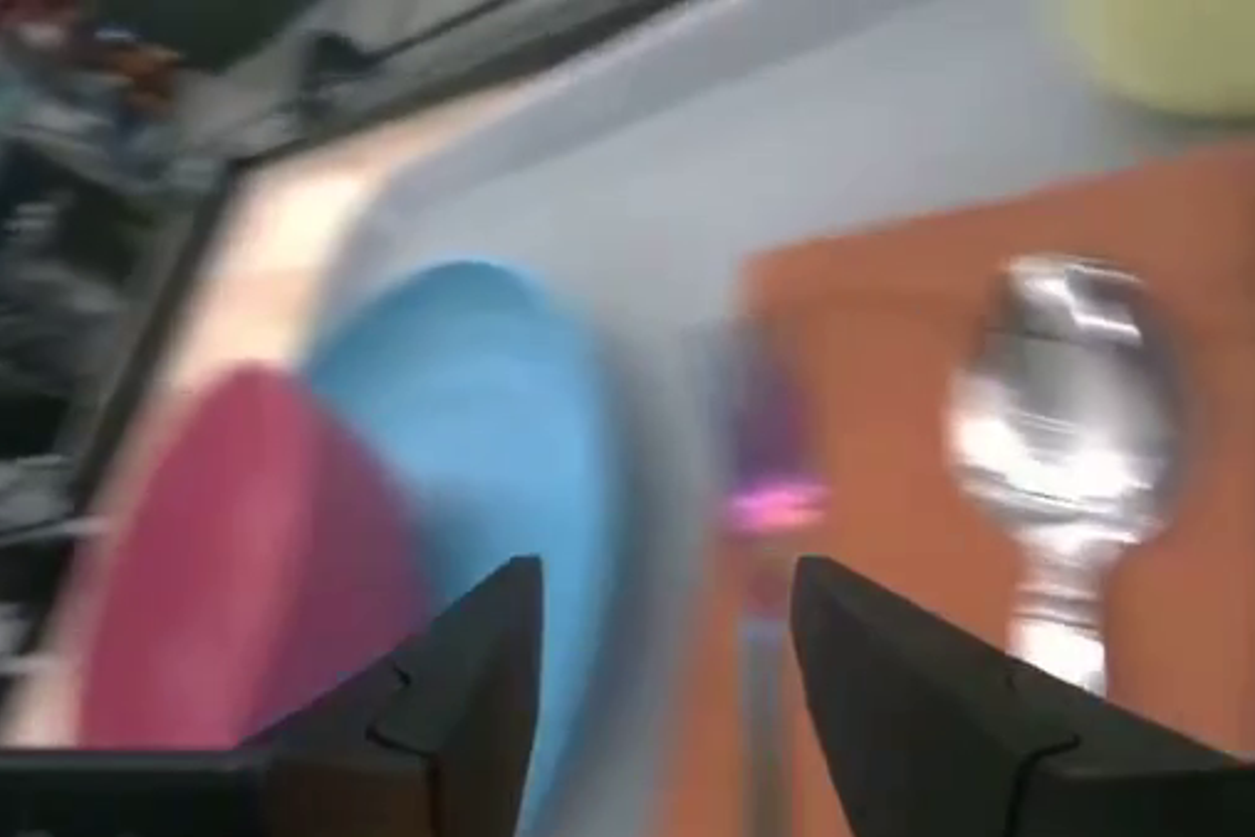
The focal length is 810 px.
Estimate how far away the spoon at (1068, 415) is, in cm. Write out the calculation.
True size: about 6.8 cm
Endpoints: (1017, 594), (1111, 265)
Size in pixels = sqrt((1111 - 1017)^2 + (594 - 265)^2) = 342 px
Depth = focal length * true size / size in pixels = 810 * 6.8 / 342 = 16.1 cm
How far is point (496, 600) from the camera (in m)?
0.089
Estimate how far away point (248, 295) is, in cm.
54.7
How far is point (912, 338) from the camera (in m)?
0.185
